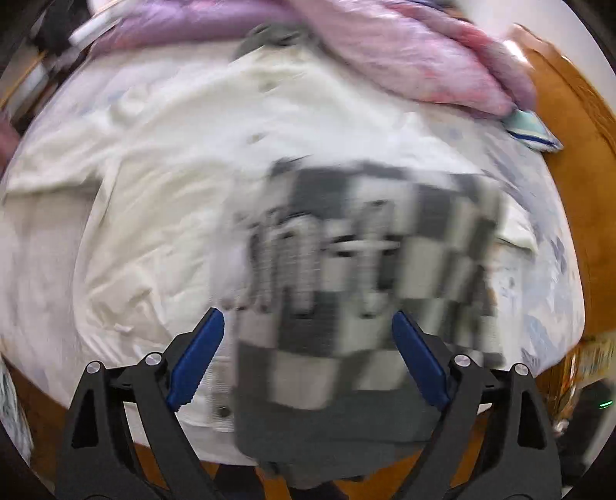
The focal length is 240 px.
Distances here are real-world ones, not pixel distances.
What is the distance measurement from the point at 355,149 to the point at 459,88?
0.49 meters

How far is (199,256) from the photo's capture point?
0.26 metres

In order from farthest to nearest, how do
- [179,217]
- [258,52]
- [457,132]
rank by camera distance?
[457,132] > [258,52] > [179,217]

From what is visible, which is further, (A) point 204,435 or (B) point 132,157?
(B) point 132,157

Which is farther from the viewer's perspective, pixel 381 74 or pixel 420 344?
pixel 381 74

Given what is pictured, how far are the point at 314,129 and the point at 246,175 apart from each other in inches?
5.59

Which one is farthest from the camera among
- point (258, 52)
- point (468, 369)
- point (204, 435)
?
point (258, 52)

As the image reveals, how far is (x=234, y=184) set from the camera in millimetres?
297

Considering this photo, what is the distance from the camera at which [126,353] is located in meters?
0.21

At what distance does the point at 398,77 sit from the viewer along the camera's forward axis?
46.2 centimetres

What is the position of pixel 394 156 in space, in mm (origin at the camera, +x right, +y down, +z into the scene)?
(148, -166, 371)

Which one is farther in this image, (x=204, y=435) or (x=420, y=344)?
(x=204, y=435)

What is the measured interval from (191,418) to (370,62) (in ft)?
2.58

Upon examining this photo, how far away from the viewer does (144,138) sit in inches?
11.18

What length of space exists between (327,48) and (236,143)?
407 millimetres

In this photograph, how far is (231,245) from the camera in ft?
0.89

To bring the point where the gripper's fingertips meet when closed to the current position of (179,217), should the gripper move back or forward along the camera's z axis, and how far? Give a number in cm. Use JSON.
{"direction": "forward", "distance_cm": 13.8}

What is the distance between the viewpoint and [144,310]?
227 mm

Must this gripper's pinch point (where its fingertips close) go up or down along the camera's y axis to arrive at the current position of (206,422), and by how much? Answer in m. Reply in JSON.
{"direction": "down", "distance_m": 0.162}

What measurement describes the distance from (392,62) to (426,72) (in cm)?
10.3

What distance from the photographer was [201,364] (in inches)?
3.19

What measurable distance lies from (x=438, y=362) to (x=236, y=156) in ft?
1.09

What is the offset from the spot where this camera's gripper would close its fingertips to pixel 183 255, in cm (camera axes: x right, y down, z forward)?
(-14.9, -3.0, 12.6)

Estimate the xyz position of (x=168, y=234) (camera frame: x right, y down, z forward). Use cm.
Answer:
(-17.5, -2.2, 25.9)

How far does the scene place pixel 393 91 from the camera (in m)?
0.48

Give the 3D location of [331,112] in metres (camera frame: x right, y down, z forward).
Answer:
(0.041, -0.249, 0.371)

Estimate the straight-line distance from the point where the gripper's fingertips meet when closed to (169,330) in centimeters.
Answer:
19.2
